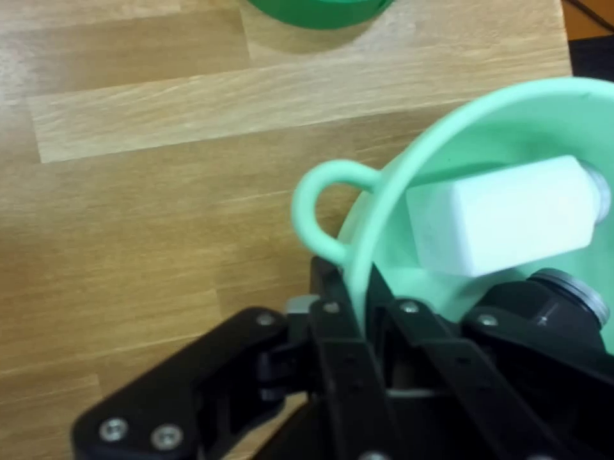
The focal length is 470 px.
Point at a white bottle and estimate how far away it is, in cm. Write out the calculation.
Location: (498, 219)
Edges: (502, 169), (522, 264)
Size in the image = √((522 - 502)² + (264 - 169)²) = 97 px
Real size ≈ 3.6 cm
Distance = focal length × real size / size in the image = 470 × 3.6 / 97 = 17.4 cm
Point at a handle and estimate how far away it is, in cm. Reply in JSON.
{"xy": [339, 171], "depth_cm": 15.9}
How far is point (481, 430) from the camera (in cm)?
7.7
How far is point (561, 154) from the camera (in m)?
0.183
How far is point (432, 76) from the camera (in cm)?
21.6
